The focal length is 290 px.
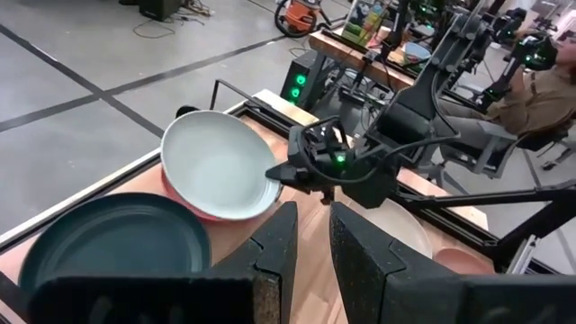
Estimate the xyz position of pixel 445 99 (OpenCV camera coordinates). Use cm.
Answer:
(88.6, -37.1, 165.4)

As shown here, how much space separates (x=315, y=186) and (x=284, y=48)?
3.761 metres

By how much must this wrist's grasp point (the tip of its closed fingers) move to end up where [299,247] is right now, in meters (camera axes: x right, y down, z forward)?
(0.008, 0.137, 0.442)

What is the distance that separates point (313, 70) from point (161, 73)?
1399 millimetres

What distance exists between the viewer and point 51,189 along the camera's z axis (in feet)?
4.590

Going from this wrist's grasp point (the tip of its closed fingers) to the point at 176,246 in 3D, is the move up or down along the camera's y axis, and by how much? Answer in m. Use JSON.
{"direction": "down", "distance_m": 0.094}

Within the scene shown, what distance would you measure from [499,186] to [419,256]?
339.6 cm

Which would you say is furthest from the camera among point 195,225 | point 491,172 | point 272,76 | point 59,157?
point 272,76

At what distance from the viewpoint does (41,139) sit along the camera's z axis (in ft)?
5.251

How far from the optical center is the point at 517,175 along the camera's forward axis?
10.388ft

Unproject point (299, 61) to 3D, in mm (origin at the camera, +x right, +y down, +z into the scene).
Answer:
(72, -782, 2215)

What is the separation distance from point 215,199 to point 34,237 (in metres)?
0.244

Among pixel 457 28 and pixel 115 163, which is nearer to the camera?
pixel 457 28

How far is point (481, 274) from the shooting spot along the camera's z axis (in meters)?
0.638

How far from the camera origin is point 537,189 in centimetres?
59.0

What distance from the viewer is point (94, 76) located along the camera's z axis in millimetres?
2161

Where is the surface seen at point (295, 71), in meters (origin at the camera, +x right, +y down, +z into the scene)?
(0.044, -0.705, 2.213)

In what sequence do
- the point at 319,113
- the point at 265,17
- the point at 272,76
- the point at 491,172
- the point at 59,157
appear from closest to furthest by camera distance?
the point at 59,157
the point at 491,172
the point at 319,113
the point at 272,76
the point at 265,17

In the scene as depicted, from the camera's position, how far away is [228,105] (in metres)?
2.457

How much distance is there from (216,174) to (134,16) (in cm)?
347.0

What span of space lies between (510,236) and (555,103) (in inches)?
49.97

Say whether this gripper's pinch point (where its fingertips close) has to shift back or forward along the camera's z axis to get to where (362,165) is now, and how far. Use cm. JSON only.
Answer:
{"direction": "forward", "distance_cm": 25.1}

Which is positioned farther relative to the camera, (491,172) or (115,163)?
(491,172)

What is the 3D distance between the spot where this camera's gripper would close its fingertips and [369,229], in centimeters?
3.1

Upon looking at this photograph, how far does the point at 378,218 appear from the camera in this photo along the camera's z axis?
2.212ft

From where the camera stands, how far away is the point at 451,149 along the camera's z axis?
2.105 meters
